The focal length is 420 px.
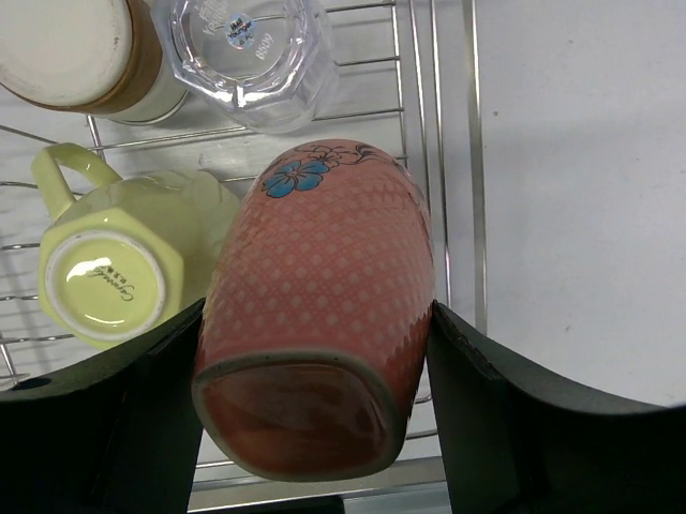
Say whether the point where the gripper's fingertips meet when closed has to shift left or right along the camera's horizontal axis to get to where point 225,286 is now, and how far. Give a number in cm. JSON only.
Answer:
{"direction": "left", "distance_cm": 2.4}

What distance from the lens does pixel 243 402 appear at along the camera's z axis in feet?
0.330

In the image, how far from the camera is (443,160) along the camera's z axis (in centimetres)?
29.5

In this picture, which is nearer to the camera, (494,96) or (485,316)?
(494,96)

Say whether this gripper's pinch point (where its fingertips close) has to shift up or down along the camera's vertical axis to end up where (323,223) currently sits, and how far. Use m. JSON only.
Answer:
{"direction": "up", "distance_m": 0.028}

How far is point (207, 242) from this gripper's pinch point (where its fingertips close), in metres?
0.077

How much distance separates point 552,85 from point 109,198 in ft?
0.916

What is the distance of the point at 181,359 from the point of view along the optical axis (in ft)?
0.352

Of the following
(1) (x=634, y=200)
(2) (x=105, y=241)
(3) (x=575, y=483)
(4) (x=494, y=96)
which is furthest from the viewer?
(1) (x=634, y=200)

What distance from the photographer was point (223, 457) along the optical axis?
1.193 feet

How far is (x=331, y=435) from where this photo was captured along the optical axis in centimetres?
10.4

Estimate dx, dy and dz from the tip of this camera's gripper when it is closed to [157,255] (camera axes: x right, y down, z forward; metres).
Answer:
(-0.068, -0.019, 0.018)

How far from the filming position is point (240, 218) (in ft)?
0.433

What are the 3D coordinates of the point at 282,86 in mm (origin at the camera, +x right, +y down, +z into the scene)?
(-25, -73, 175)

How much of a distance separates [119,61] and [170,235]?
0.075 meters

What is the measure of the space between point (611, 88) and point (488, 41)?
0.092 m

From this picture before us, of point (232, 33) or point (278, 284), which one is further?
point (232, 33)

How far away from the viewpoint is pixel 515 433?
0.240 ft

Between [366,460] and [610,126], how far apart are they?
29.6 cm

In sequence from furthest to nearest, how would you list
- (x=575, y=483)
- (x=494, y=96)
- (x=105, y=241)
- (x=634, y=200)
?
(x=634, y=200) > (x=494, y=96) > (x=105, y=241) > (x=575, y=483)

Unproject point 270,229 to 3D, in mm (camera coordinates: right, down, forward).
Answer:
(-20, -9, 119)

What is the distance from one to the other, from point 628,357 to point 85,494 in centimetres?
39.3

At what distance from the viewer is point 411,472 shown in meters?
0.368

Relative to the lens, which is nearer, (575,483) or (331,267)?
(575,483)

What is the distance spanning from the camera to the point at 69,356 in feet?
1.088

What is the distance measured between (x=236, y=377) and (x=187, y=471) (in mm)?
39

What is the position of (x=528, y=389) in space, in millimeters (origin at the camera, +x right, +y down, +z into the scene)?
(34, 23, 75)
